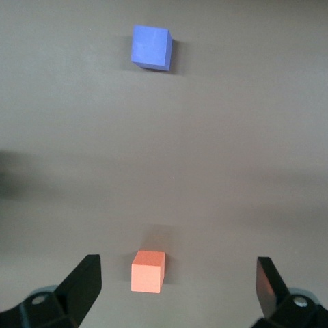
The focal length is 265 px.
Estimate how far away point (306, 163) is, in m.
0.55
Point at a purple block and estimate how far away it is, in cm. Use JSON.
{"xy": [150, 47], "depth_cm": 45.2}
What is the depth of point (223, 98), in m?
0.53
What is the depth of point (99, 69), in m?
0.52
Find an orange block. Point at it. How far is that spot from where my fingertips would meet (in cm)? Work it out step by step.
Where the fingertips would meet: pixel (181, 261), depth ≈ 16.4 cm
Orange block: pixel (147, 271), depth ≈ 54.5 cm
Ahead = object depth - fingertip depth = 54.5 - 16.4 = 38.1 cm
Right of the fingertips ≈ -9.4 cm
Down from the fingertips ≈ 16.1 cm
Straight-line distance = √(ahead² + right² + down²) = √(38.1² + (-9.4)² + 16.1²) = 42.4 cm
